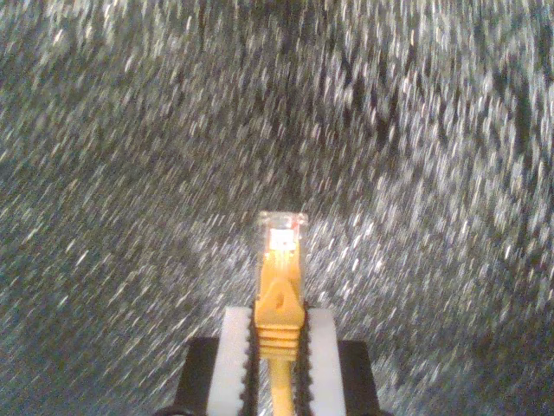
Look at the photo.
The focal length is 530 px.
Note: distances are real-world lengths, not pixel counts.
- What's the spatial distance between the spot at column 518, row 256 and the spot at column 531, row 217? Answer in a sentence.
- The straight-line distance between the spot at column 518, row 256 and the spot at column 531, row 217 is 0.8 inches.
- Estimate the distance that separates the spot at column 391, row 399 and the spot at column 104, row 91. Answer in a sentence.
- The vector from the spot at column 391, row 399 to the spot at column 104, row 91 has a length of 8.6 inches.
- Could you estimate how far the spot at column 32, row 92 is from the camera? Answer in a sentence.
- The spot at column 32, row 92 has a depth from the camera of 9.9 inches.
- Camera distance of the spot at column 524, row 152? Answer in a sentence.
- The distance from the camera to the spot at column 524, row 152 comes out to 10.3 inches.
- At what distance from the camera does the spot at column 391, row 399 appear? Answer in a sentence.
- The spot at column 391, row 399 lies at roughly 11.3 inches from the camera.
